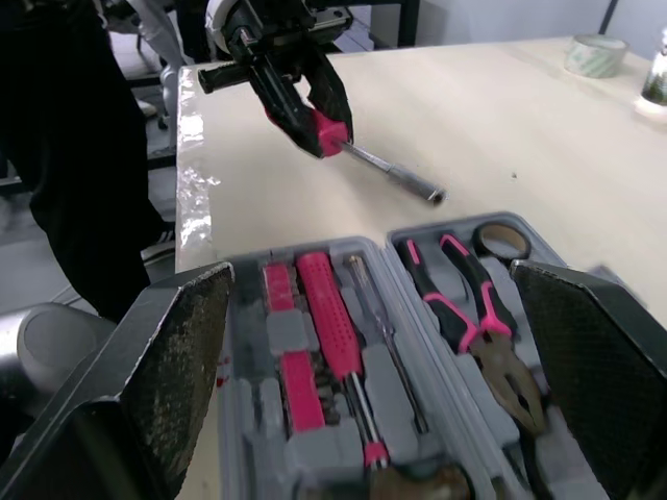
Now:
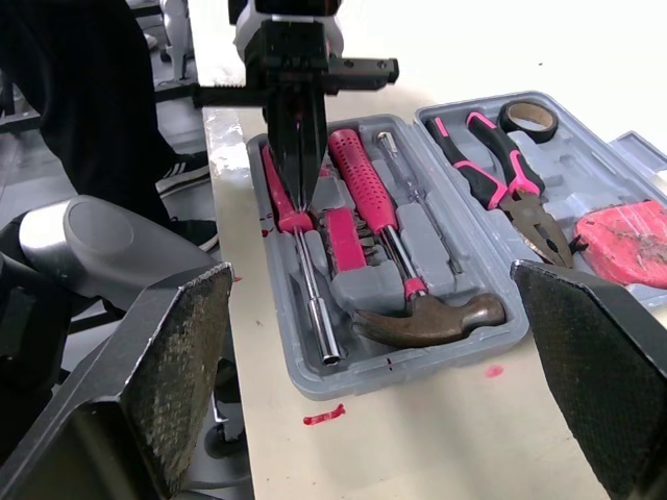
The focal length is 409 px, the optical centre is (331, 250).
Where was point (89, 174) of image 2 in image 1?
[72, 249]
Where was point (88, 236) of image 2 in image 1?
[43, 352]
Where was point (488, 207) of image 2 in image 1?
[457, 351]
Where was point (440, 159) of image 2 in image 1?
[410, 292]
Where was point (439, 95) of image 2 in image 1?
[413, 209]
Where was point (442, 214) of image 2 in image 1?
[409, 358]
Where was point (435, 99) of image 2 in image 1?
[407, 215]
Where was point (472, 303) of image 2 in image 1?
[436, 478]
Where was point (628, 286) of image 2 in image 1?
hidden
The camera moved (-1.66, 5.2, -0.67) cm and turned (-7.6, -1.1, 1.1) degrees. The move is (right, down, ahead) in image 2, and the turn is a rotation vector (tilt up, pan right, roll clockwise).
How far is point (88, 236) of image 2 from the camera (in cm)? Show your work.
Same point in image 1: (43, 352)
Lens distortion: small
Without the rotation = (43, 352) rotated by (7.6, 1.1, -1.1) degrees = (63, 300)
Parallax in y = 300 - 236 = 64 px
Pixels from centre = 300 - 250 = 50 px
Depth = (focal length · move down - pixels from centre · move ahead) / parallax = (409 · 5.2 - 50 · (-0.67)) / 64 = (2126.8 - (-33.5)) / 64 = 2160.3 / 64 = 33.8 cm
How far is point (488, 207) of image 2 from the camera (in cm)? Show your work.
Same point in image 1: (457, 351)
Lens distortion: small
Without the rotation = (457, 351) rotated by (7.6, 1.1, -1.1) degrees = (464, 293)
Parallax in y = 293 - 207 = 86 px
Pixels from centre = 293 - 250 = 43 px
Depth = (focal length · move down - pixels from centre · move ahead) / parallax = (409 · 5.2 - 43 · (-0.67)) / 86 = (2126.8 - (-28.81)) / 86 = 2155.61 / 86 = 25.1 cm
